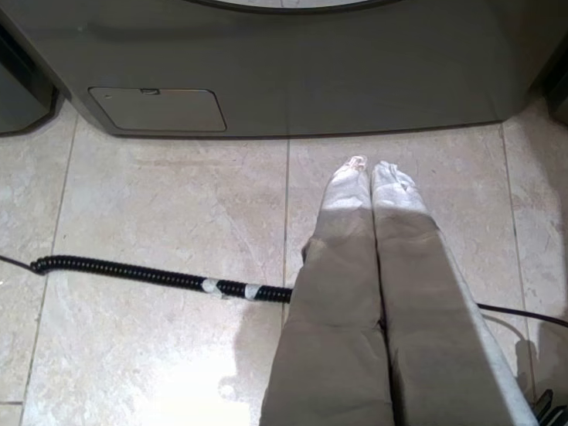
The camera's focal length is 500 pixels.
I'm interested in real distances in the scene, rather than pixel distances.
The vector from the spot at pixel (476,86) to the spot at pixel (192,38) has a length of 36 cm.
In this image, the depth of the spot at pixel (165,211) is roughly 75 cm.
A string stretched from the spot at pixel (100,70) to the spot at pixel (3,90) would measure 18 cm.
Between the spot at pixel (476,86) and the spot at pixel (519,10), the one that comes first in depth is the spot at pixel (519,10).
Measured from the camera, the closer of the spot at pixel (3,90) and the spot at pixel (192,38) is the spot at pixel (192,38).
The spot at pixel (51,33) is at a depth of 55 cm.
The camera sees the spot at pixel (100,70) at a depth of 61 cm.
